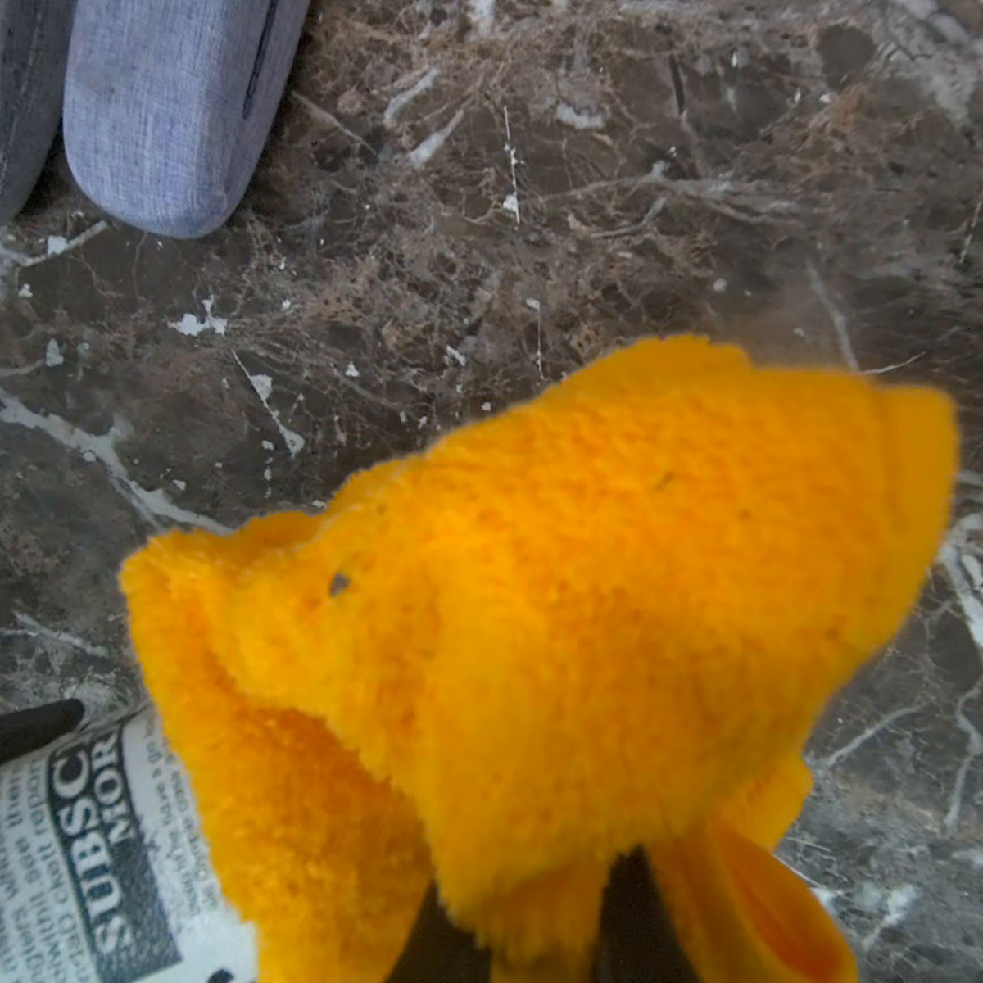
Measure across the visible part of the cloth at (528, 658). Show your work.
Real size ≈ 10.9 cm
Opposite edges: (138, 658), (870, 658)
Size in the image = 870 − 138 = 732 px
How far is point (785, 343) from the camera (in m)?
0.177
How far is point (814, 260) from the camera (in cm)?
17.3
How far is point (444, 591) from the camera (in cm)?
6.6
